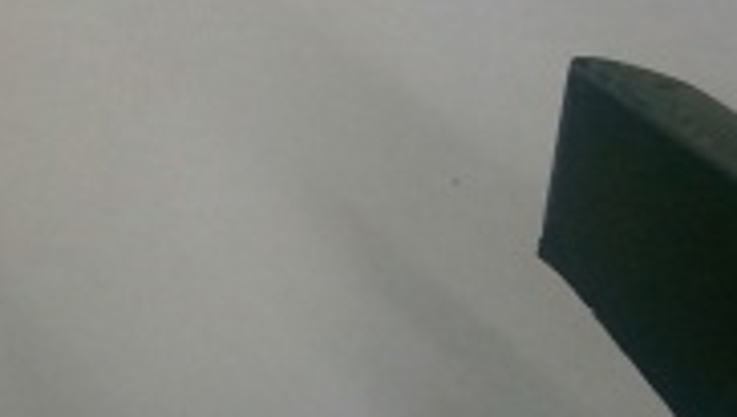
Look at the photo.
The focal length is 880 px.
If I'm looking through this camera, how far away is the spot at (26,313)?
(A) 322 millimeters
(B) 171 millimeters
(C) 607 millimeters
(B) 171 millimeters
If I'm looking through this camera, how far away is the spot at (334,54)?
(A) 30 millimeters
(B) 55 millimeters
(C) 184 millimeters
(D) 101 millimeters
(C) 184 millimeters
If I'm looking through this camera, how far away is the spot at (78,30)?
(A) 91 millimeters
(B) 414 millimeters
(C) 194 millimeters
(C) 194 millimeters
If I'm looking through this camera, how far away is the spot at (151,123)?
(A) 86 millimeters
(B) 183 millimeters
(B) 183 millimeters
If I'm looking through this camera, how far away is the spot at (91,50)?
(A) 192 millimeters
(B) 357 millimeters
(A) 192 millimeters
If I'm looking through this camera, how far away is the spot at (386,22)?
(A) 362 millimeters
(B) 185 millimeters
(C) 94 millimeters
(B) 185 millimeters
